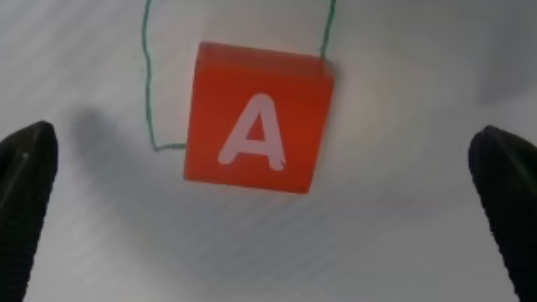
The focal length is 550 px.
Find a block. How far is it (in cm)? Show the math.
Position in the image: (263, 89)
Opposite edges: (249, 186), (267, 52)
Size in pixels = sqrt((267 - 249)^2 + (186 - 52)^2) = 135 px
Actual size ≈ 3.0 cm
Depth = focal length * actual size / size in pixels = 550 * 3.0 / 135 = 12.2 cm
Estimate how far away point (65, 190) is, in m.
0.146
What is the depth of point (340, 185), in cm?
14.3
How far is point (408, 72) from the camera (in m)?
0.129
